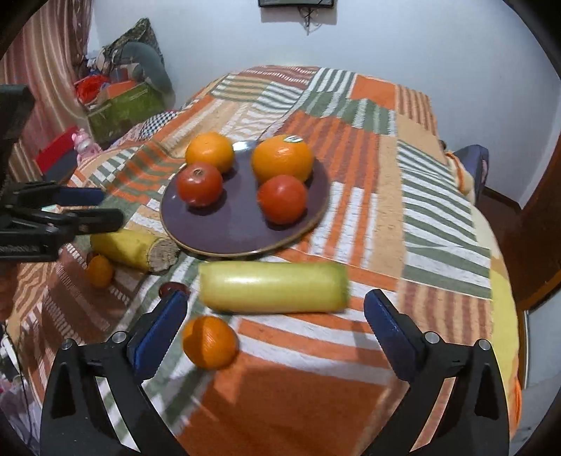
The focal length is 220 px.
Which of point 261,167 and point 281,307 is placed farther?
point 261,167

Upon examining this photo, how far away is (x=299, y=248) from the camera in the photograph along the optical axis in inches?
7.40

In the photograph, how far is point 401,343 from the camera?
2.59 inches

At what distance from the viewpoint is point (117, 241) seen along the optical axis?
173 mm

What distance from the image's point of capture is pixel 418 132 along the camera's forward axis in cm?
35.0

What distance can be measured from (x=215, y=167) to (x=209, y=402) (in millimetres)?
216

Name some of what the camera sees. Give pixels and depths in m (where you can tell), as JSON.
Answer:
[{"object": "cloth", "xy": [87, 307]}, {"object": "dark purple plate", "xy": [231, 228], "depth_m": 0.214}, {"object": "table", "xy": [438, 210], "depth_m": 0.214}]

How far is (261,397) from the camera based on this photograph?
11.2 centimetres

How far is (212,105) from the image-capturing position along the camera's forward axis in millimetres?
393

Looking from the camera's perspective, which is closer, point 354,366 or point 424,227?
point 354,366

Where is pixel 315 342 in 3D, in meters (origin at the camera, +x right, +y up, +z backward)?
(0.029, -0.077, -0.136)

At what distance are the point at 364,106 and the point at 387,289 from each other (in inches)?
15.10

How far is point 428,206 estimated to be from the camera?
21.8 cm

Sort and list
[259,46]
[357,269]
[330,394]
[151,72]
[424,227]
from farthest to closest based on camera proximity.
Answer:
[151,72]
[259,46]
[424,227]
[357,269]
[330,394]

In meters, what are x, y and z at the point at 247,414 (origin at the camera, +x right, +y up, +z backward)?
(-0.017, -0.118, -0.103)

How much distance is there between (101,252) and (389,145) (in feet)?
1.44

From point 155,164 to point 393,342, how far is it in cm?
38.3

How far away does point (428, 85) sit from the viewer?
0.78 meters
